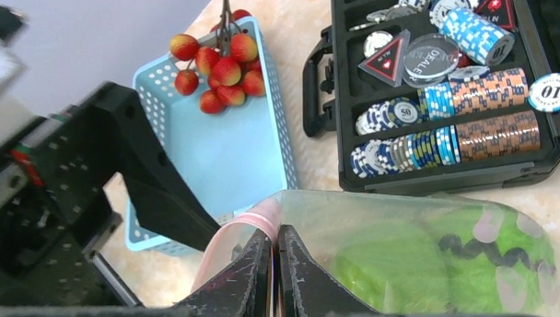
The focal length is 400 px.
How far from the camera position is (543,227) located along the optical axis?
374mm

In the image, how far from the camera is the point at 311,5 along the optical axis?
2.125 ft

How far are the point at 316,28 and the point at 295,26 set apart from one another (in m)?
0.039

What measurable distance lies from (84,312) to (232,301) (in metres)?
0.048

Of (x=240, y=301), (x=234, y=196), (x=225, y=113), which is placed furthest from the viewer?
(x=225, y=113)

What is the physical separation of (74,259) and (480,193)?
0.378m

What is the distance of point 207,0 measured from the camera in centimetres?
83.4

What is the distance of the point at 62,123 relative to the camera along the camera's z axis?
0.185 meters

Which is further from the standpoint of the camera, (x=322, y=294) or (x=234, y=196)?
(x=234, y=196)

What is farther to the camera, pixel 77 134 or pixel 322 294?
pixel 77 134

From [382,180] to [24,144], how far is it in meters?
0.321

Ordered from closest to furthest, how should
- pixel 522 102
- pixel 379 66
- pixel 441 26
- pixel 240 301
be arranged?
pixel 240 301
pixel 522 102
pixel 441 26
pixel 379 66

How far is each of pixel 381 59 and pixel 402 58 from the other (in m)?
0.025

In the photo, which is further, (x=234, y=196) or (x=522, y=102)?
(x=234, y=196)

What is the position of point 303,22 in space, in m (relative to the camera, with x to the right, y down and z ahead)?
(0.038, -0.214, 0.638)

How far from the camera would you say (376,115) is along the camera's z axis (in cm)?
44.4

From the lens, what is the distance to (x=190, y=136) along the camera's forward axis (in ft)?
2.033

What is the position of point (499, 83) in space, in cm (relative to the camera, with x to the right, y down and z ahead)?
(21.4, -7.3, 38.5)

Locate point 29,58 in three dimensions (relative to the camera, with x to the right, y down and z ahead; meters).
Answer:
(-0.399, -0.159, 0.645)

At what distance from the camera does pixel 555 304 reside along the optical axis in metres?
0.340

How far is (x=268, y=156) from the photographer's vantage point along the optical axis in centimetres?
54.2

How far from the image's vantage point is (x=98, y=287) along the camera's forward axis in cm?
22.6

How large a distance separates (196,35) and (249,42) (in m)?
0.227
